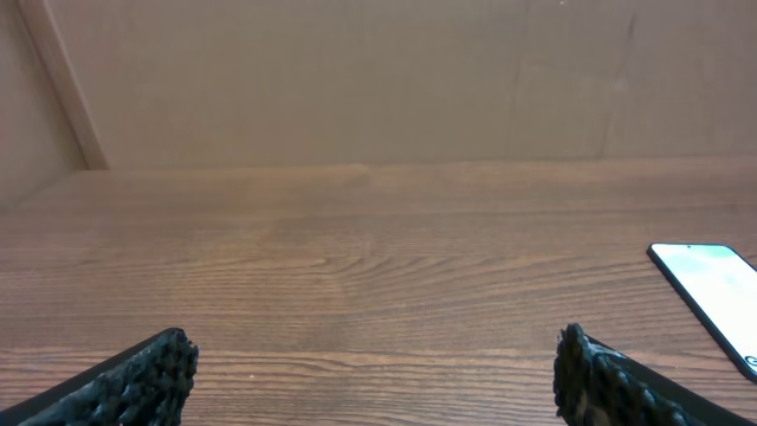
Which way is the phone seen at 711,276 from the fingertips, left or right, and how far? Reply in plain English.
About 0.300 metres right, I think.
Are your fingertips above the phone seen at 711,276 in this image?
No.
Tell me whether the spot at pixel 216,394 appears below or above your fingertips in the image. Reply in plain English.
The spot at pixel 216,394 appears below the fingertips in the image.
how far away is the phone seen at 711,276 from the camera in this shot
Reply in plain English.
0.344 metres from the camera.
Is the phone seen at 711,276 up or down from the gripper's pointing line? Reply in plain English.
Shift down.
